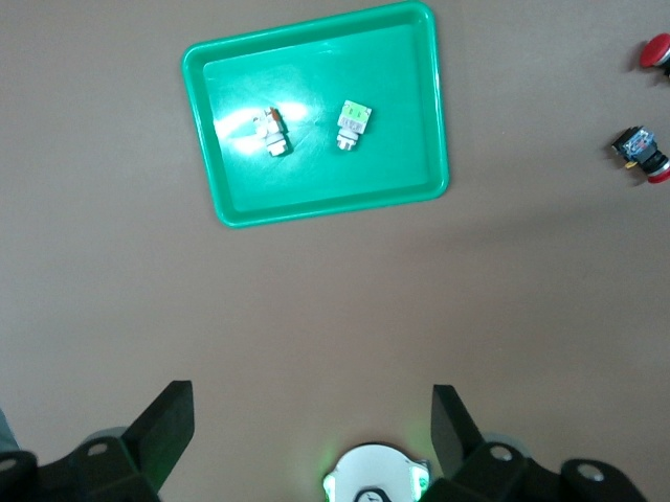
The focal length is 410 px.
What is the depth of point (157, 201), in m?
0.620
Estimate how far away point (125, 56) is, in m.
0.564
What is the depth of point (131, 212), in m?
0.627
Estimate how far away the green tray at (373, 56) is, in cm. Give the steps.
True span ≈ 33.6 cm
Edge pixels: (200, 144), (440, 95)
Span in pixels = √((440 − 200)² + (144 − 95)²) = 245 px
Depth = focal length × true span / span in pixels = 410 × 33.6 / 245 = 56.2 cm
